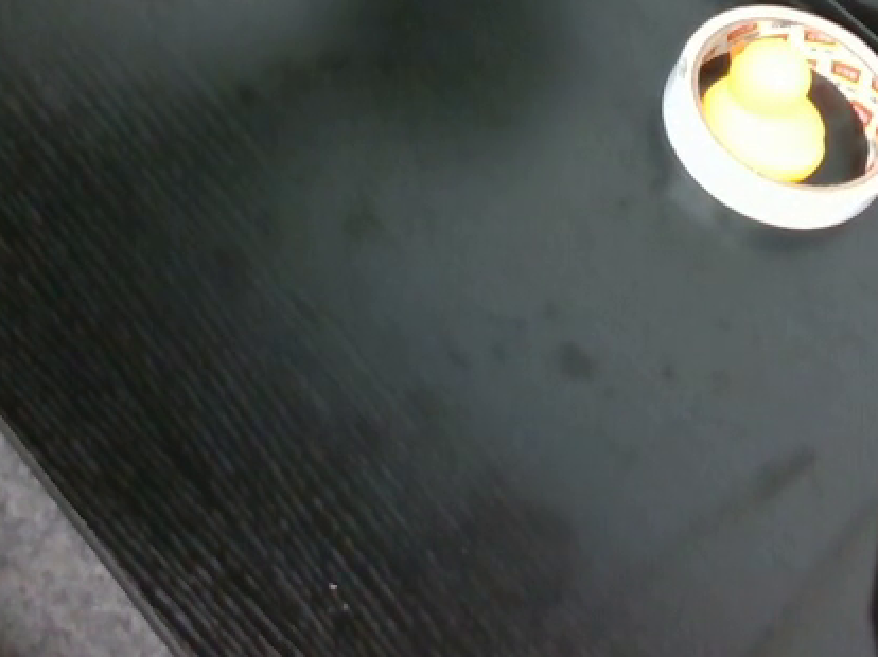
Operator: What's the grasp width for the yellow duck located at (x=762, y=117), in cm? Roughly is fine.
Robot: 5 cm
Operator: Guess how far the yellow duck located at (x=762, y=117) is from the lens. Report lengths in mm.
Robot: 497 mm
